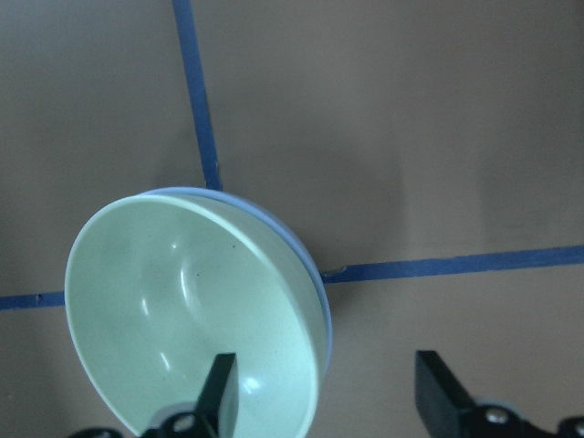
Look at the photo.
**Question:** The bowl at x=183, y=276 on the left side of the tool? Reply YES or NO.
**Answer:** YES

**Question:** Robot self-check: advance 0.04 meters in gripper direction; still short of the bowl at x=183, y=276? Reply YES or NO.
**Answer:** YES

